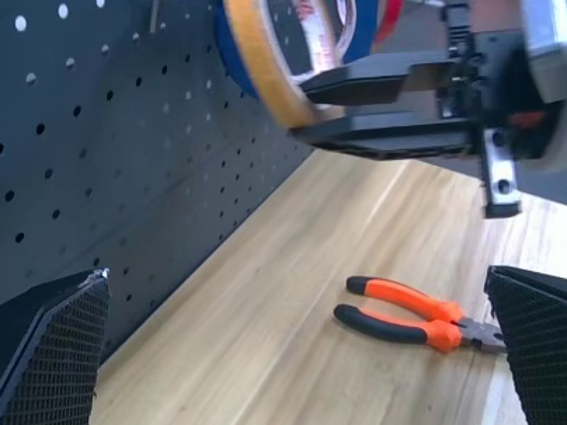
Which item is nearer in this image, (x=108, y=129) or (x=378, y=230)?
(x=108, y=129)

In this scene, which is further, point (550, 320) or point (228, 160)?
point (228, 160)

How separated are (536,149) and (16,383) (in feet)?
0.777

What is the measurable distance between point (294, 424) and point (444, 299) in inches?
6.67

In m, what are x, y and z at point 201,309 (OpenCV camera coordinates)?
(-0.059, 0.069, 0.393)

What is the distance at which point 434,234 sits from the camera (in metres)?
0.500

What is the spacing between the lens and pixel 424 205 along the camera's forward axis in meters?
0.539

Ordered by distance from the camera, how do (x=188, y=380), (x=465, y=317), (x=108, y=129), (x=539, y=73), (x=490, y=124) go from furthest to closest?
(x=465, y=317), (x=188, y=380), (x=108, y=129), (x=490, y=124), (x=539, y=73)

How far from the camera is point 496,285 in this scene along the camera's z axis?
0.106 metres

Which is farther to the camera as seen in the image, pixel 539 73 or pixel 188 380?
pixel 188 380

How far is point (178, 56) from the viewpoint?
12.35 inches

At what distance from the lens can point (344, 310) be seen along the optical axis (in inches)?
15.46

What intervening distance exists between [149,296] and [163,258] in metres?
0.028

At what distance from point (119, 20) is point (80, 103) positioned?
44 mm

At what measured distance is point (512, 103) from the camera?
0.762 ft

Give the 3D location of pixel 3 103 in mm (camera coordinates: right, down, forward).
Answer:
(-110, -43, 214)

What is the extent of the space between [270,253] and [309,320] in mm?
76

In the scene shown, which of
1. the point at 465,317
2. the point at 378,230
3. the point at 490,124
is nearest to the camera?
the point at 490,124

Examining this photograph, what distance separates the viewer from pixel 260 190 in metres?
0.494

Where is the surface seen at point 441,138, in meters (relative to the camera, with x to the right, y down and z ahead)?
(0.068, -0.032, 0.243)

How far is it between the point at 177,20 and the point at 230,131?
0.115 meters

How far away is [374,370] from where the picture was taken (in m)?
0.366

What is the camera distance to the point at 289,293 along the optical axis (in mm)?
416
